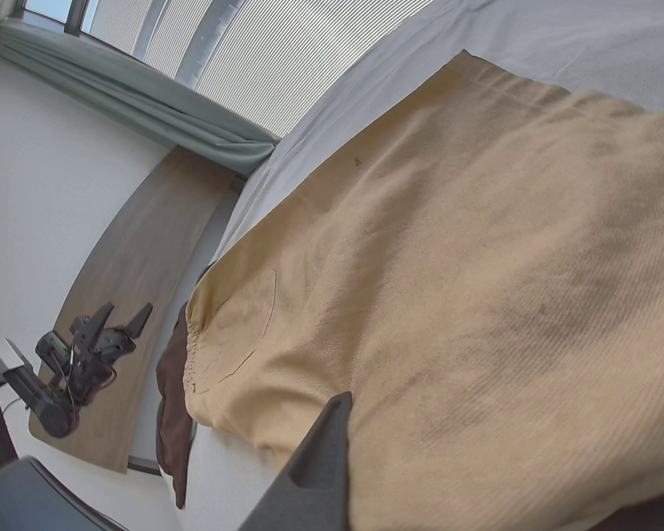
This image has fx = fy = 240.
### Estimate depth: the point at column 213, row 306. [m] Number only.
0.349

### Estimate depth: the point at column 202, row 81. [m] Number only.
0.936

### Estimate depth: the point at column 280, row 88. [m] Number only.
0.995

### Estimate depth: the point at column 152, row 411. [m] Number only.
0.653

### Estimate depth: the point at column 322, row 67. [m] Number only.
0.913

